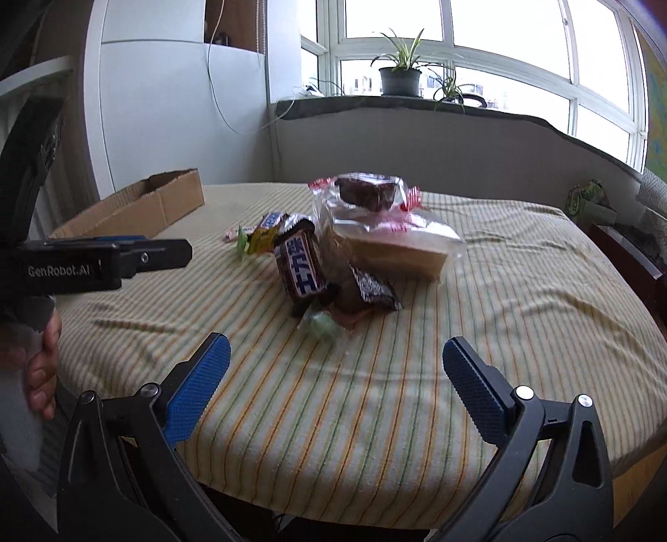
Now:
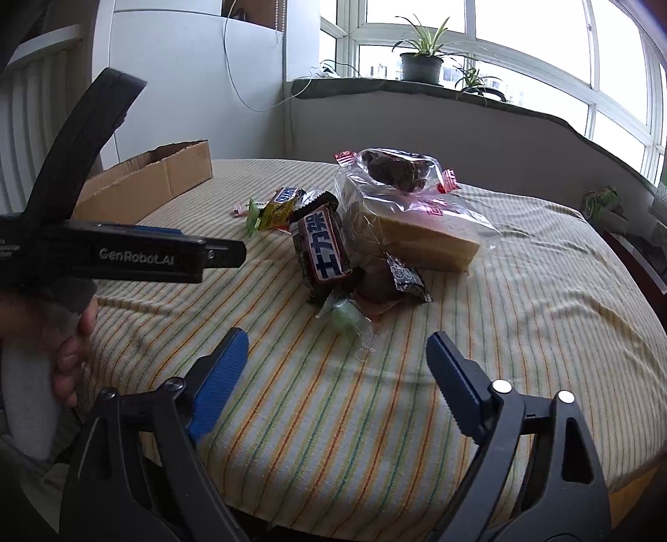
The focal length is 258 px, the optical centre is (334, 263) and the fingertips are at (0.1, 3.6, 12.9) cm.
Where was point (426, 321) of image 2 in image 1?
[396, 326]
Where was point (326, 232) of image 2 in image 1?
[304, 254]
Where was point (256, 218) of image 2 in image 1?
[245, 243]
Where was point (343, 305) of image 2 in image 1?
[320, 316]
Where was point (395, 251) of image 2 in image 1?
[364, 267]
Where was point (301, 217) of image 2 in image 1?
[283, 242]
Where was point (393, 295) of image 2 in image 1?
[366, 305]
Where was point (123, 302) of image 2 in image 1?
[131, 323]
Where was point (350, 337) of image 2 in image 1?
[328, 343]
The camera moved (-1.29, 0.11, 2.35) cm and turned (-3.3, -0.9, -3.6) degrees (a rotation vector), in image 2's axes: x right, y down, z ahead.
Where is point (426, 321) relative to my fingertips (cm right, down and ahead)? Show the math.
In image 1: (396, 326)
Lens distortion: too large to triangulate
Depth ≈ 14.2 cm
Right of the camera ≈ 5.4 cm
Down from the camera ≈ 3.4 cm
From the fingertips = (right, down, depth) − fingertips = (5.4, 3.4, 14.2) − (0.1, 3.6, 12.9) = (5.3, -0.2, 1.3) cm
Between the fingers? no
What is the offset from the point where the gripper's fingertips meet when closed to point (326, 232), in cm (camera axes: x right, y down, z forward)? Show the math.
In image 1: (304, 254)
Lens distortion: small
With the camera's turn undone = (304, 254) rotated by (3.3, 0.9, 3.6) degrees = (309, 237)
Parallax in x = 309 − 326 = -17 px
Pixels from centre = 309 − 334 = -25 px
Depth = (focal length × move right − pixels from centre × move ahead) ÷ parallax = (258 × (-1.29) − (-25) × 2.35) ÷ (-17) = (-332.82 − (-58.75)) ÷ (-17) = -274.07 ÷ (-17) = 16.1 cm
Right of the camera = (x − centre x) × depth ÷ focal length = (326 − 334) × 16.1 ÷ 258 = -0.5 cm
Down from the camera = (y − centre y) × depth ÷ focal length = (232 − 263) × 16.1 ÷ 258 = -1.9 cm
From the fingertips = (right, down, depth) − fingertips = (-0.5, -1.9, 16.1) − (0.1, 3.6, 12.9) = (-0.6, -5.5, 3.2) cm
Between the fingers? no
